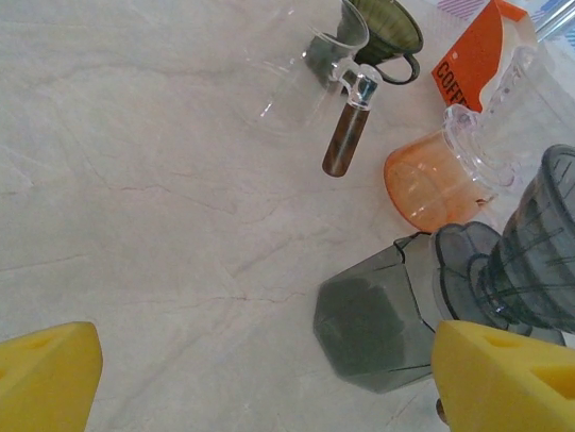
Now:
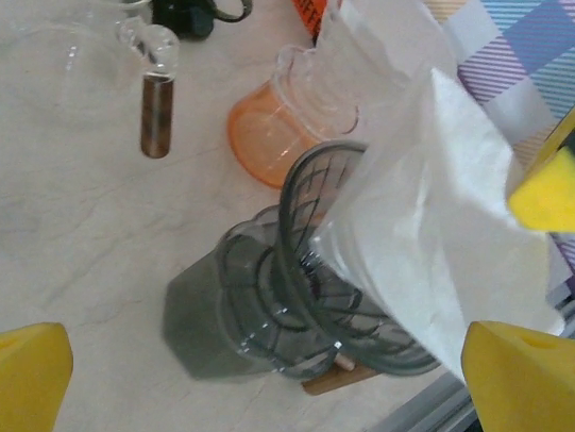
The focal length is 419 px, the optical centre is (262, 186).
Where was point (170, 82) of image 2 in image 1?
[367, 112]
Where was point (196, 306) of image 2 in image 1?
[374, 296]
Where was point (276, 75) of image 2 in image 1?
[448, 125]
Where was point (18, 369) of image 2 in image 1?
on the gripper
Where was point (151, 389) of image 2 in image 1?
[308, 374]
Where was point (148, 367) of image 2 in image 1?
[307, 353]
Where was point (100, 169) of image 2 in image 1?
[282, 179]
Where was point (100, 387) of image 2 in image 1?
[269, 357]
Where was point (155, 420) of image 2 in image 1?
[310, 403]
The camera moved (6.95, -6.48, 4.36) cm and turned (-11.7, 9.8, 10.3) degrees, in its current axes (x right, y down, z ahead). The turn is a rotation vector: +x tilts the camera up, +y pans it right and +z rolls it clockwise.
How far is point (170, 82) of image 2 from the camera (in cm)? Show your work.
Same point in image 1: (367, 112)
Lens distortion: small
Corrected for the turn = (367, 112) rotated by (11.7, -9.8, -10.3) degrees = (274, 10)
Parallax in x = 274 - 170 = 104 px
Pixels from centre = 274 - 262 = 12 px
Depth = (focal length · move right - pixels from centre · move ahead) / parallax = (419 · 6.95 - 12 · 4.36) / 104 = (2912.05 - 52.32) / 104 = 2859.73 / 104 = 27.5 cm
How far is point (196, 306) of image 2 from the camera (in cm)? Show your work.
Same point in image 1: (374, 296)
Lens distortion: small
Corrected for the turn = (374, 296) rotated by (11.7, -9.8, -10.3) degrees = (307, 192)
Parallax in y = 192 - 306 = -114 px
Pixels from centre = 192 - 186 = 6 px
Depth = (focal length · move down - pixels from centre · move ahead) / parallax = (419 · (-6.48) - 6 · 4.36) / (-114) = (-2715.12 - 26.16) / (-114) = -2741.28 / (-114) = 24.0 cm
